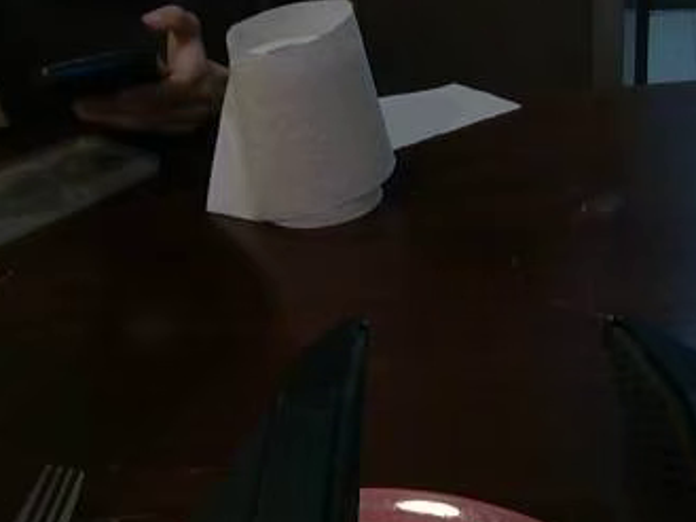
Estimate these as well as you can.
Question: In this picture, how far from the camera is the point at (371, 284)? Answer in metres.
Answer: 0.433 metres

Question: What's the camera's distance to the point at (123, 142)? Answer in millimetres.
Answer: 671 millimetres

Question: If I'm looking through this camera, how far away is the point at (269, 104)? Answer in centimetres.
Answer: 46.6 centimetres

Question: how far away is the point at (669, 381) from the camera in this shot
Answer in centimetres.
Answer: 8.7 centimetres

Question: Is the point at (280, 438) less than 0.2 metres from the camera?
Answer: yes

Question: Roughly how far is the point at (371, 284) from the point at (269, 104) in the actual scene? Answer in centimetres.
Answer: 11.6 centimetres

